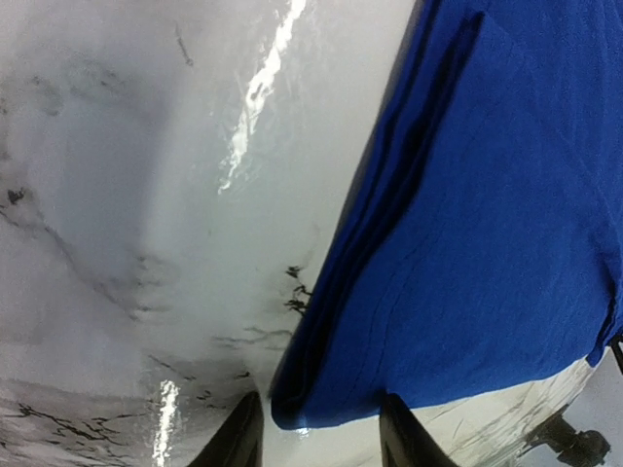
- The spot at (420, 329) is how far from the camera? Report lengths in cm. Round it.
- 10cm.
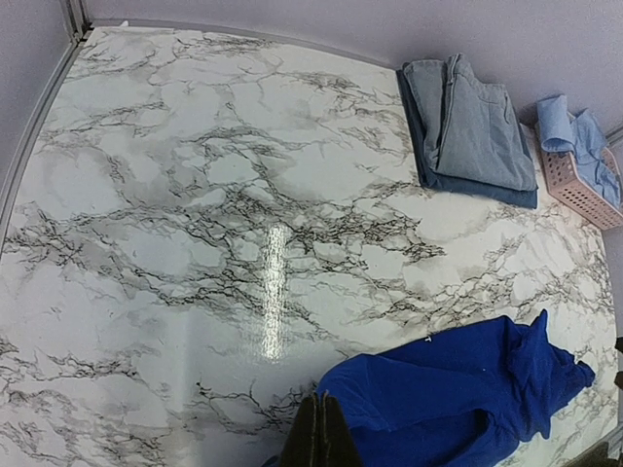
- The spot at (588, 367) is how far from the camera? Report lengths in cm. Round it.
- 36cm.
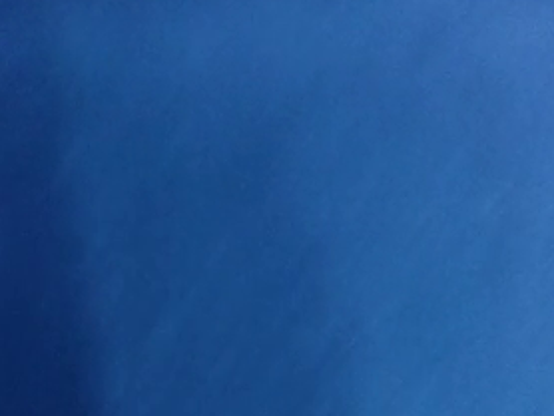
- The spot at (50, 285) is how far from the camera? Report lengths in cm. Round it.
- 10cm.
